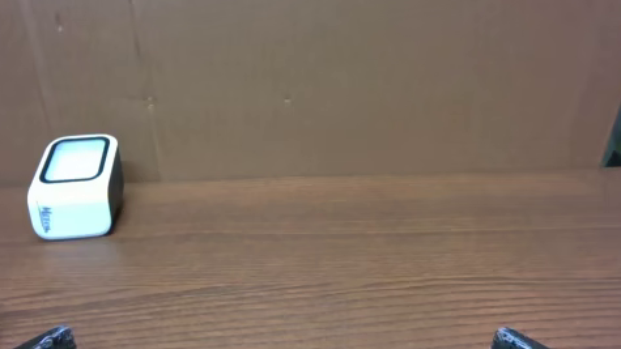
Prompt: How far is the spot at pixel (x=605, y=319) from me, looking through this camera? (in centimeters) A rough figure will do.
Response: I'd estimate 37 cm.

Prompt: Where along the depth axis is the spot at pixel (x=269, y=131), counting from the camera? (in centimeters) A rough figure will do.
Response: I'd say 62 cm.

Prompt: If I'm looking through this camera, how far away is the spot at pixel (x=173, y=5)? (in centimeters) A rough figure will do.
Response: Estimated at 54 cm.

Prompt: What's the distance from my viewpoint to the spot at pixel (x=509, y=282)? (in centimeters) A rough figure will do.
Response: Roughly 41 cm.

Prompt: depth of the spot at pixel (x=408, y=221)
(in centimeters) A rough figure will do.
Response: Roughly 52 cm.

